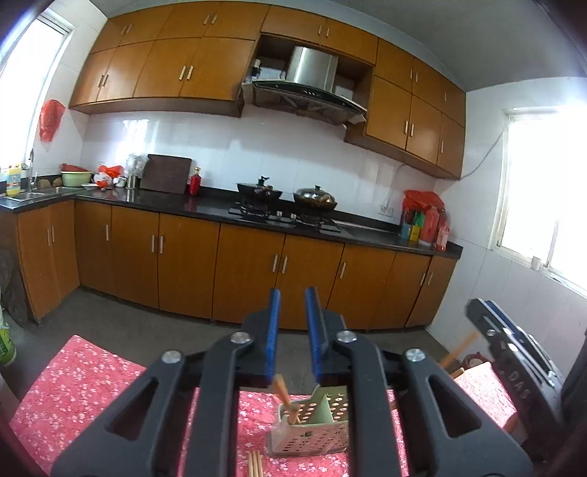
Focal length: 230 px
Seen from the camera, the kitchen counter at 228,213 lies at a depth of 130 centimetres.
Depth comparison of point 414,82 and point 350,367: the farther is point 414,82.
The depth offset of point 344,90 relative to point 249,267 is 33 centimetres.
The distance from the camera to point 451,112 is 145 centimetres.
